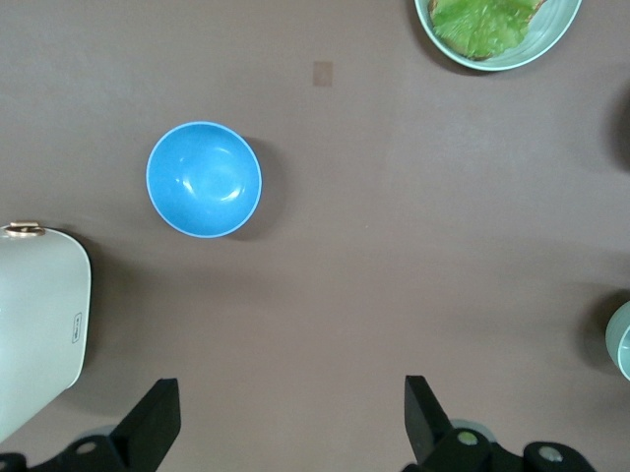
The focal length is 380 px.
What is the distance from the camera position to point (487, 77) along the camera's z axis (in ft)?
1.554

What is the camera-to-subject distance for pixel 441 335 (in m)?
0.540

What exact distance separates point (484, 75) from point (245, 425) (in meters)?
0.586

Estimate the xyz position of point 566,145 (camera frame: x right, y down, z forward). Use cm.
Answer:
(32.2, -12.4, 49.0)

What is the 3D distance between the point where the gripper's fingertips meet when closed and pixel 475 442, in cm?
8.3

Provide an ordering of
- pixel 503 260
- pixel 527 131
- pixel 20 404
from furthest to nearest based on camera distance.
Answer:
pixel 503 260
pixel 527 131
pixel 20 404

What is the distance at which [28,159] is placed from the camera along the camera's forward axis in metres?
0.491

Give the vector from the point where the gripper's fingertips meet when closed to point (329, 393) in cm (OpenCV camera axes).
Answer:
(2.7, 16.3, 39.3)

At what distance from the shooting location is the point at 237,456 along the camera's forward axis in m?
0.579

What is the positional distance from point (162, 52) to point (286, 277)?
0.325 meters

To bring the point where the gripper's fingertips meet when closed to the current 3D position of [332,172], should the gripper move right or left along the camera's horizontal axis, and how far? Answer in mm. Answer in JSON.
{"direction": "right", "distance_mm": 29}

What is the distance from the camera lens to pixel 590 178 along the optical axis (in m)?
0.498

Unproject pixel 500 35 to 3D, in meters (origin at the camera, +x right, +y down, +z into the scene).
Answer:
(0.210, -0.235, 0.434)

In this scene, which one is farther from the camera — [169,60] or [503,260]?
[503,260]

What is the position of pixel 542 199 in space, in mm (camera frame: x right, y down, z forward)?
(299, -55, 503)

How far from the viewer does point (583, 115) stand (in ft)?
1.584

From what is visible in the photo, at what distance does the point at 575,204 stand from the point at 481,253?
138 mm

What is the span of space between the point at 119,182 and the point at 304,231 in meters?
0.251

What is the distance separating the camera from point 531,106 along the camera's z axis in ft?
1.578

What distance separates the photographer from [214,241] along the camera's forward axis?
1.686ft

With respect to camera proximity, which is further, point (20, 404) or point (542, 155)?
point (542, 155)

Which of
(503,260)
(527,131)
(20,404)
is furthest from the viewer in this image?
(503,260)

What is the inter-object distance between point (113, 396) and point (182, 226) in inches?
11.97

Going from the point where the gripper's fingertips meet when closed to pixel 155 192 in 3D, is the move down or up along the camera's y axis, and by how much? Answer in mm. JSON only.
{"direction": "up", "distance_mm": 118}

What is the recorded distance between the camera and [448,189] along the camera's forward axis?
0.501 meters

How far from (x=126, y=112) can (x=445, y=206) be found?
16.88 inches
